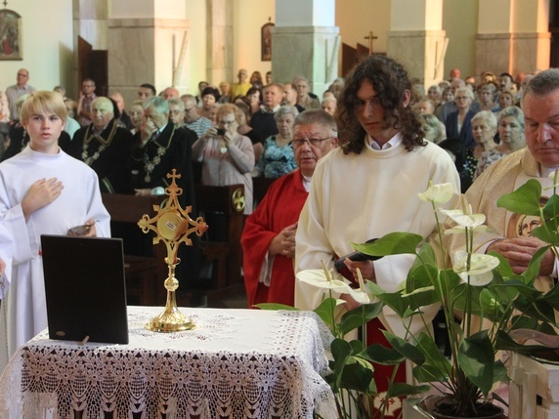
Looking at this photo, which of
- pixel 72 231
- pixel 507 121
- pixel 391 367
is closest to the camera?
pixel 391 367

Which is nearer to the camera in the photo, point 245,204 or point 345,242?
point 345,242

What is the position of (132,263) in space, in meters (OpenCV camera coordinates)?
(-1.11, 0.41, 7.70)

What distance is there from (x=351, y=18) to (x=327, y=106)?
665 inches

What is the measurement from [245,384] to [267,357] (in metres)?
0.08

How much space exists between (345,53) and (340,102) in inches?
906

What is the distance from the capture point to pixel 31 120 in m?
4.92

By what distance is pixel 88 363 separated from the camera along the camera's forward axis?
2.53m

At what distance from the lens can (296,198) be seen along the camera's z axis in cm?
476

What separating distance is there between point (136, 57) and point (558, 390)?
35.2ft

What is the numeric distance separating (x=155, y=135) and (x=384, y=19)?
755 inches

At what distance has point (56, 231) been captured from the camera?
16.3 ft

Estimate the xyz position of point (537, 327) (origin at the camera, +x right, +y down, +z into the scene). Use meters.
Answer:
(0.62, 0.29, 2.50)

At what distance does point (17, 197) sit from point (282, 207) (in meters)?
1.31

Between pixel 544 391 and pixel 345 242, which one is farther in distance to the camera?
pixel 345 242

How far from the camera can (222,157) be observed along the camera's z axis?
8985 millimetres

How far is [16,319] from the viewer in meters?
4.89

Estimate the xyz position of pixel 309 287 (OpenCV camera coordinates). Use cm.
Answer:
(12, 31, 404)

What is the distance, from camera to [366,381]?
2590mm

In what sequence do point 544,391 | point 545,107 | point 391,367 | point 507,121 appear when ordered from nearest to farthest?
point 544,391, point 545,107, point 391,367, point 507,121

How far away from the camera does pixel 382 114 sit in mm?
3925

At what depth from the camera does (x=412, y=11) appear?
1831 cm

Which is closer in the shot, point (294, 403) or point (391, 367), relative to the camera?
point (294, 403)
